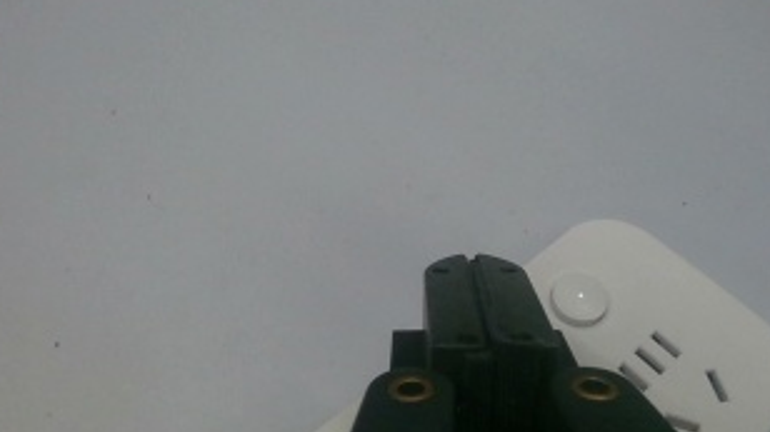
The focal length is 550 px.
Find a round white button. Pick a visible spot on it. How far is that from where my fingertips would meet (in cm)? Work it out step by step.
Where the fingertips would meet: at (454, 298), depth ≈ 11.2 cm
Round white button: at (578, 298), depth ≈ 13.6 cm
Forward = object depth − fingertip depth = 13.6 − 11.2 = 2.4 cm
Right of the fingertips ≈ 3.3 cm
Down from the fingertips ≈ 0.1 cm
Distance = √(forward² + right² + down²) = √(2.4² + 3.3² + 0.1²) = 4.1 cm
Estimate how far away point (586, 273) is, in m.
0.141
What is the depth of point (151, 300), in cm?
17.4
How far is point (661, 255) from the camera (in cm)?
14.4
